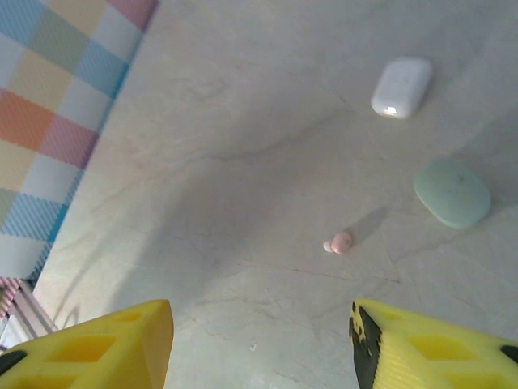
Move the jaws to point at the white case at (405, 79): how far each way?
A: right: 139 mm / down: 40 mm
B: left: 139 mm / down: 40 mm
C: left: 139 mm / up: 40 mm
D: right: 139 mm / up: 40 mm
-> D
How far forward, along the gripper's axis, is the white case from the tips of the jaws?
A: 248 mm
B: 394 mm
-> A
